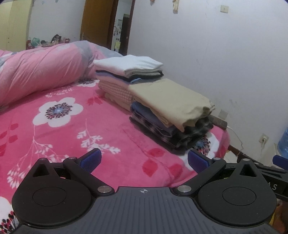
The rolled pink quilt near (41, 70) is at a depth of 53.1 cm.
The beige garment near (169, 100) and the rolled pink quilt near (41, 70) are 67.1 cm apart.
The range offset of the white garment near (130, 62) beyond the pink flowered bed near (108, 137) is 11.2 cm.
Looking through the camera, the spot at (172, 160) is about 36.6 cm away.
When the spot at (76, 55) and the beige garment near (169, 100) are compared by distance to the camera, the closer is the beige garment near (169, 100).
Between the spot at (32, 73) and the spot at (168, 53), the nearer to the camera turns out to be the spot at (32, 73).
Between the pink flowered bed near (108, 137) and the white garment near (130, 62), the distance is 32.4 cm.
